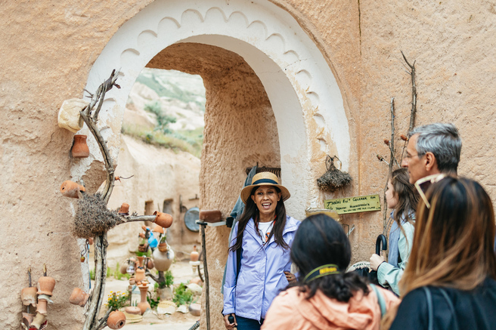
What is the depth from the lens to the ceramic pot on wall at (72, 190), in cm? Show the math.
Edge pixels: (59, 189), (85, 189)
Physical size parallel to the image plane ≈ 13.8 cm
Size in the image = 85 - 59 = 26 px
Focal length ≈ 460 px
Depth = focal length × physical size / size in the image = 460 × 13.8 / 26 = 244.2 cm
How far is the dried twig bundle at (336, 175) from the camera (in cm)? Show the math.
Edge pixels: (327, 155), (347, 184)
Physical size parallel to the image plane ≈ 28.2 cm
Size in the image = √((347 - 327)² + (184 - 155)²) = 35 px
Depth = focal length × physical size / size in the image = 460 × 28.2 / 35 = 370.6 cm
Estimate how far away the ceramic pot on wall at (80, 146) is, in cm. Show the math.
Edge pixels: (80, 134), (80, 158)
Physical size parallel to the image plane ≈ 13.6 cm
Size in the image = 158 - 134 = 24 px
Depth = focal length × physical size / size in the image = 460 × 13.6 / 24 = 260.7 cm
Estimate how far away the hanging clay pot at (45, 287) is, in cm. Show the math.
Edge pixels: (46, 276), (46, 294)
Physical size parallel to the image plane ≈ 10.2 cm
Size in the image = 294 - 276 = 18 px
Depth = focal length × physical size / size in the image = 460 × 10.2 / 18 = 260.7 cm
